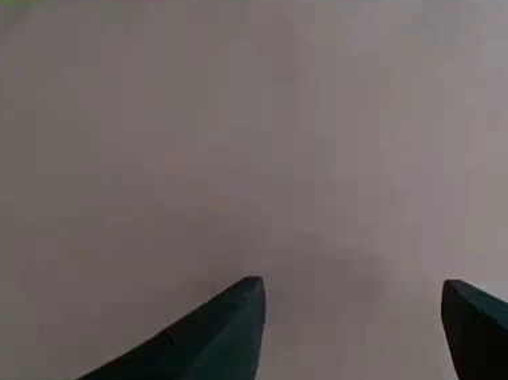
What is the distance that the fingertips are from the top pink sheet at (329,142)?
about 1.7 in
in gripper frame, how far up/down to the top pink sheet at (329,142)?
up: 1.4 in
